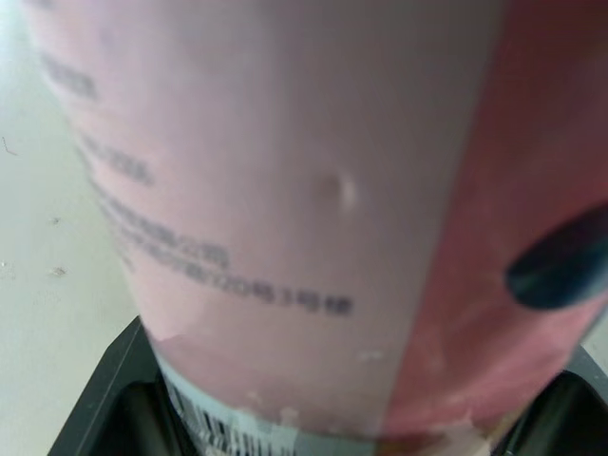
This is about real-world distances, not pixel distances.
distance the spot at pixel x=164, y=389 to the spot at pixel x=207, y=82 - 5cm.
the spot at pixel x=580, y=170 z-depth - 4cm.
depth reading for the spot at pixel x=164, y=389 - 6cm.
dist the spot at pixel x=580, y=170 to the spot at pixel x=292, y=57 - 4cm.
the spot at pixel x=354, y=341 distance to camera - 4cm.
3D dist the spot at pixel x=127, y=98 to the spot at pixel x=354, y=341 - 4cm.
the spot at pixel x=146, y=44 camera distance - 4cm.
